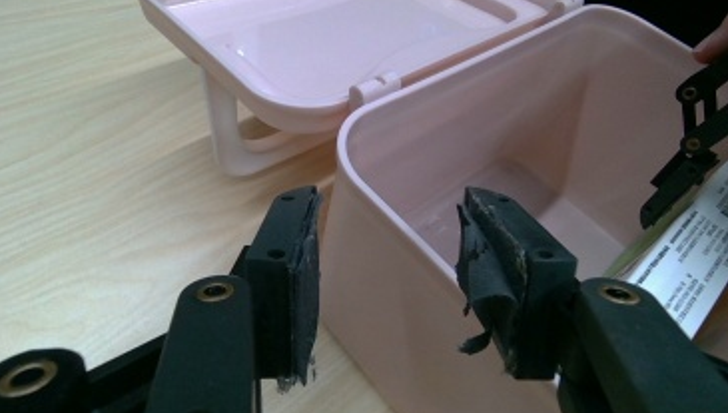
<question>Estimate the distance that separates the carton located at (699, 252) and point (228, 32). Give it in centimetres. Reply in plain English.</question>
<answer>About 25.0 centimeters apart.</answer>
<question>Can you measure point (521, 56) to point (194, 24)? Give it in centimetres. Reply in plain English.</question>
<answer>My estimate is 17.3 centimeters.</answer>
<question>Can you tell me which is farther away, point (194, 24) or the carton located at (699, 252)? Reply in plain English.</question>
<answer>Point (194, 24).</answer>
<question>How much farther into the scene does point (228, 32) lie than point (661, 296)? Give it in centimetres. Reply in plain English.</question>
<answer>Looks like 5.8 centimeters.</answer>
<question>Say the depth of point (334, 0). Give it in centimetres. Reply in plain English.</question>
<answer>27.6 centimeters or so.</answer>
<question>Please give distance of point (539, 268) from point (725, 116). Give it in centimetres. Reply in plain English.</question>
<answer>My estimate is 16.2 centimeters.</answer>
